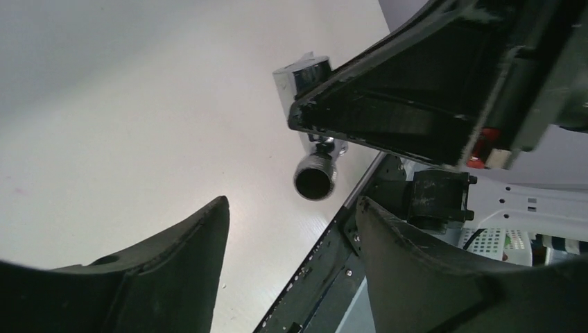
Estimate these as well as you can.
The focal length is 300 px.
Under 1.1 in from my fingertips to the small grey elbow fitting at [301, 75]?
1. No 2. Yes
1
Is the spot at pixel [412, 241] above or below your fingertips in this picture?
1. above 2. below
2
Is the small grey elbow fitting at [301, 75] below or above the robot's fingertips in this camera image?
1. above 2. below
1
